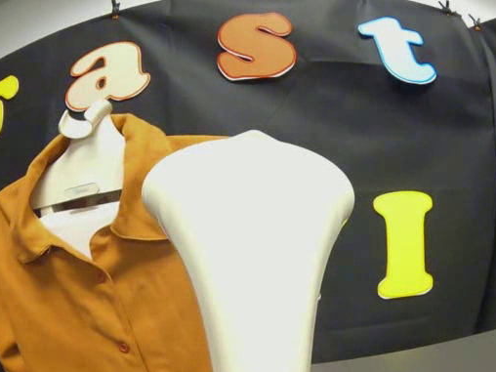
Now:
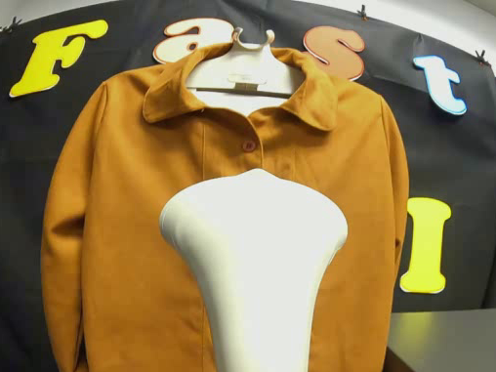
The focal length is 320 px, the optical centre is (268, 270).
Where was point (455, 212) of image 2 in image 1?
[437, 200]
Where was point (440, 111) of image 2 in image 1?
[403, 84]
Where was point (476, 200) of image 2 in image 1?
[464, 180]
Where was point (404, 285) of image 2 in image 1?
[383, 292]
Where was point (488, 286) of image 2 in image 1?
[488, 279]
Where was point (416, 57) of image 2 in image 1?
[361, 24]
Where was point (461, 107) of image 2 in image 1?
[428, 74]
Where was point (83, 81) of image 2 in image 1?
[16, 146]
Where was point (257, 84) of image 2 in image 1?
[95, 187]
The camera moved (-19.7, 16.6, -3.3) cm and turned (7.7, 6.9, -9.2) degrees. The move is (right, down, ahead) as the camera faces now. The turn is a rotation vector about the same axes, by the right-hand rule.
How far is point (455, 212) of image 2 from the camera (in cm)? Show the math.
Same point in image 1: (437, 200)
Lens distortion: too large to triangulate
Estimated depth ≈ 84.3 cm
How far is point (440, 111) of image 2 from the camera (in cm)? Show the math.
Same point in image 1: (403, 84)
Lens distortion: too large to triangulate
Estimated depth ≈ 77.1 cm
